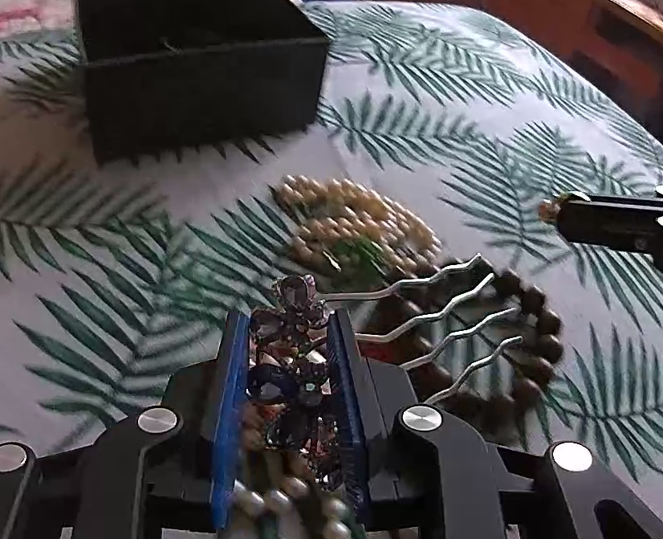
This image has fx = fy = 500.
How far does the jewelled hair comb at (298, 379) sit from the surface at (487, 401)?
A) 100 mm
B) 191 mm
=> A)
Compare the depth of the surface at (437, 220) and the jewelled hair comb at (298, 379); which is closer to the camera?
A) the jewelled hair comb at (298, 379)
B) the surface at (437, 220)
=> A)
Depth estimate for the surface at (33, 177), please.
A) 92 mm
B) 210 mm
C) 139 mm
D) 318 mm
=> B)
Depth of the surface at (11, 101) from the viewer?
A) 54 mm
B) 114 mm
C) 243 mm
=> C)
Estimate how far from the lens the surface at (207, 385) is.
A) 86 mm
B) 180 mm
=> A)
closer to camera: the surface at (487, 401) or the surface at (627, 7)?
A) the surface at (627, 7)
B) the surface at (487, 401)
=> B)
